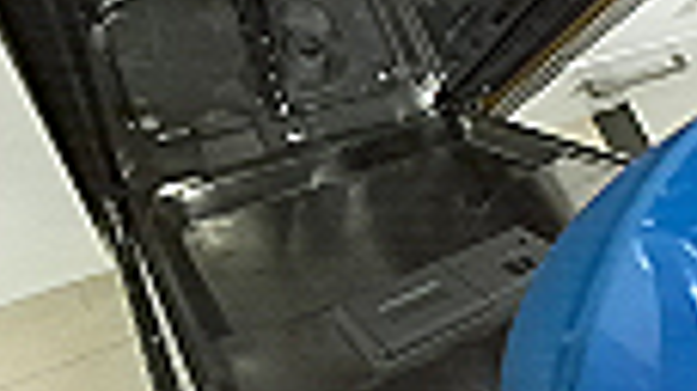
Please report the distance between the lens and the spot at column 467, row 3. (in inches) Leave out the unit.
31.9

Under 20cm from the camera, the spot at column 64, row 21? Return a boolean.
false

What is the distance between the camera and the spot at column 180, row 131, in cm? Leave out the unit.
82.2

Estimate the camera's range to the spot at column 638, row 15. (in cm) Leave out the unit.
63.7

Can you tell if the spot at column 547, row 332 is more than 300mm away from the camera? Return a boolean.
false

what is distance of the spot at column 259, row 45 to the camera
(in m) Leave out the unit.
0.893

